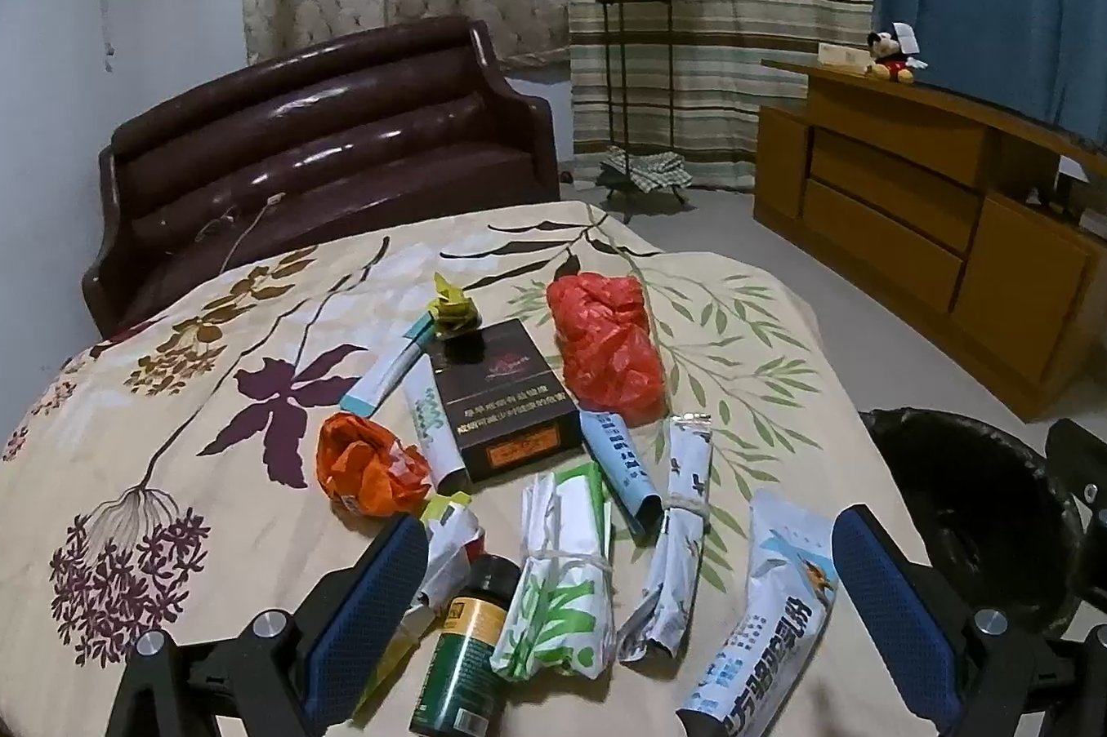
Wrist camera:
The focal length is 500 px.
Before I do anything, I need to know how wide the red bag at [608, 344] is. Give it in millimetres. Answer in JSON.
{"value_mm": 48}
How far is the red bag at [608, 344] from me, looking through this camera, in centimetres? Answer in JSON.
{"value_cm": 23.9}
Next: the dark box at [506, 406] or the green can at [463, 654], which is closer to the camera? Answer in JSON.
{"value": "green can"}
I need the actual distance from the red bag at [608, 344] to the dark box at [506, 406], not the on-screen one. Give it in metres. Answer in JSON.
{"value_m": 0.056}
